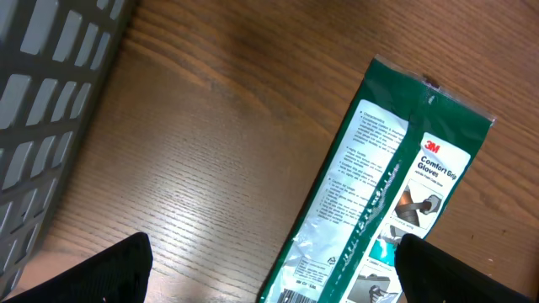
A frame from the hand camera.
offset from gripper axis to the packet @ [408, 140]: 131 mm right and 31 mm down
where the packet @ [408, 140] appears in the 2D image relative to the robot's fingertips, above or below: above
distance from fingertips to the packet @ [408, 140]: 215 mm
